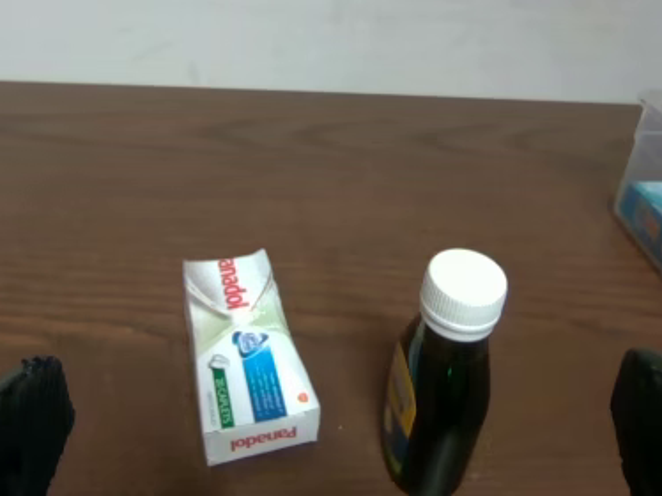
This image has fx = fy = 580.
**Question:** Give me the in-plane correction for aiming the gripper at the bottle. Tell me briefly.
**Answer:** Correction is 4 cm right and 10 cm down.

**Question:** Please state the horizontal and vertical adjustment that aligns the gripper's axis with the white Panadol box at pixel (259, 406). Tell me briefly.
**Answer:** Move the gripper 3 cm left and 13 cm down.

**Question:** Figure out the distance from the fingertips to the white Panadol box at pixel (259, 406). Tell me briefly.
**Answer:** About 17 cm straight-line.

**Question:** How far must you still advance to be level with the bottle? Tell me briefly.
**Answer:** About 9 cm.

